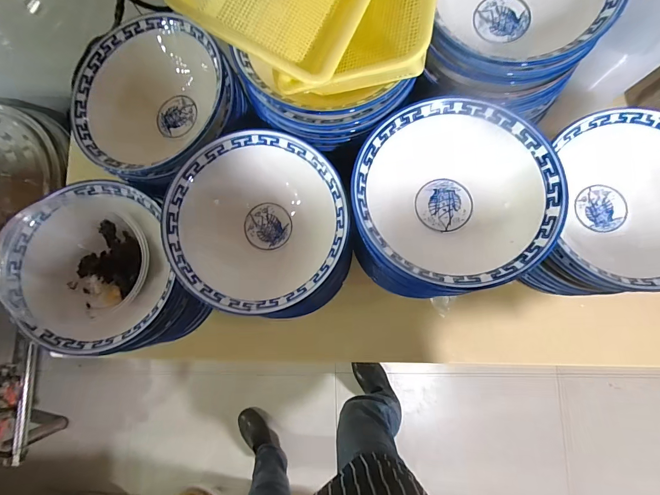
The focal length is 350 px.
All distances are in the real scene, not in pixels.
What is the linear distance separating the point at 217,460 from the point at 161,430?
237mm

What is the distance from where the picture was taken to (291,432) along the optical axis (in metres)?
1.27

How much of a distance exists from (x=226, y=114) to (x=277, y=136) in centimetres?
7.7

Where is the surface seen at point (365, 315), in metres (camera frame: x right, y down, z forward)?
(0.180, 0.353, 1.805)

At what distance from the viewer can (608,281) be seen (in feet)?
1.20

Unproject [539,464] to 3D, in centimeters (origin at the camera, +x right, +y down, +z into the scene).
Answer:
(75.0, 77.7, 126.3)

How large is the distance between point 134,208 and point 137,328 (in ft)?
0.47

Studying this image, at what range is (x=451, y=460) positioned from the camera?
4.129 ft

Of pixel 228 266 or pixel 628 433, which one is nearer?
pixel 228 266

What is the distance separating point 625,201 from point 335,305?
4.799 ft

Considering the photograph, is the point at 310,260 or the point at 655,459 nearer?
the point at 310,260

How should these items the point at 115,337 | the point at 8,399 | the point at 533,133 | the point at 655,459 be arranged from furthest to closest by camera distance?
the point at 655,459 > the point at 8,399 > the point at 115,337 > the point at 533,133

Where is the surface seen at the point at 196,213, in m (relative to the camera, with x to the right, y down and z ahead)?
(-0.151, -0.039, 0.393)

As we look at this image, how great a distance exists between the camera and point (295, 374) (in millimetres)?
1641

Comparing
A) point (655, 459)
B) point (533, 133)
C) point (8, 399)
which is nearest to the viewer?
point (533, 133)

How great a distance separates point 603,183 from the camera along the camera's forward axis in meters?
0.44

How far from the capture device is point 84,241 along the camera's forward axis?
0.42m

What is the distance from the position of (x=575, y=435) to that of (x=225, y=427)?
4.250 feet

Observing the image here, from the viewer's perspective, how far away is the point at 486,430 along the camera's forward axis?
4.209 ft

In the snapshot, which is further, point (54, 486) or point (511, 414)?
point (511, 414)

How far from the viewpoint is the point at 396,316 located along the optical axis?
5.919ft

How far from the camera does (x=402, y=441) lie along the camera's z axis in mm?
1243

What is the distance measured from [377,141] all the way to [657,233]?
33.3 cm
